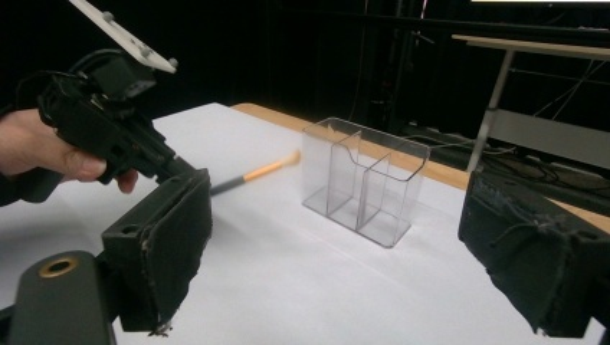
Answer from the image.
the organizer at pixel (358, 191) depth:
0.33 m.
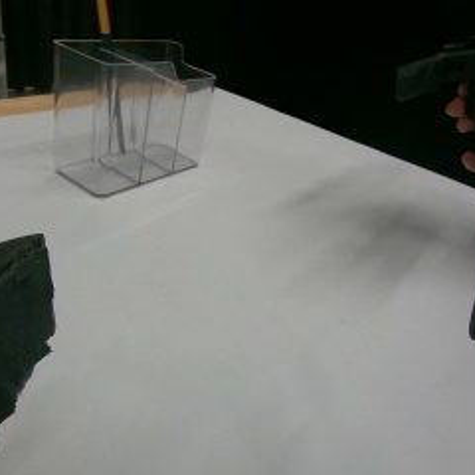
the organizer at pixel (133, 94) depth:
0.31 m.
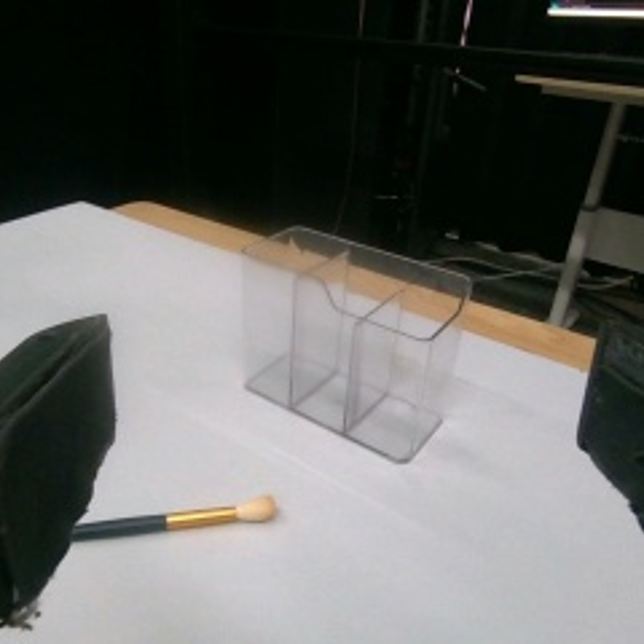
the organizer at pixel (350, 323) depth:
0.33 m.
